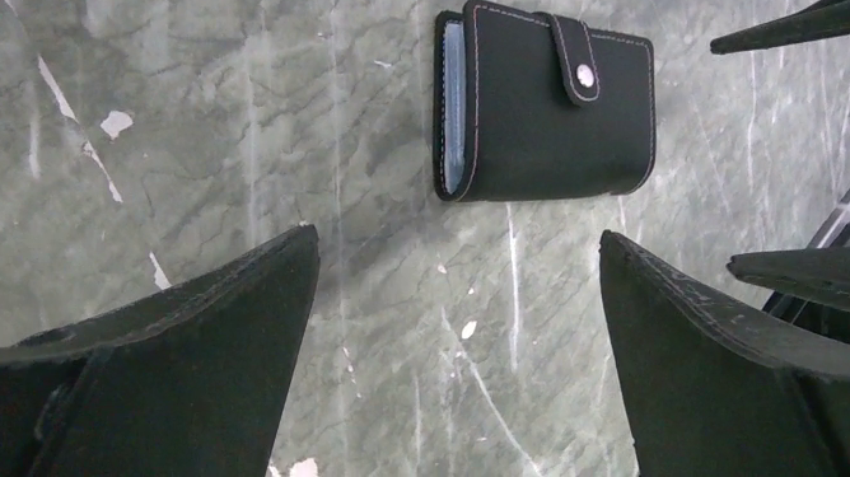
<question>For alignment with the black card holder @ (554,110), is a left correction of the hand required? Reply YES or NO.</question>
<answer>NO.</answer>
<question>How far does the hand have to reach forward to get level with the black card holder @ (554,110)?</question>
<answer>3.0 inches.</answer>
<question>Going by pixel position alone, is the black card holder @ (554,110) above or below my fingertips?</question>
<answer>Above.</answer>
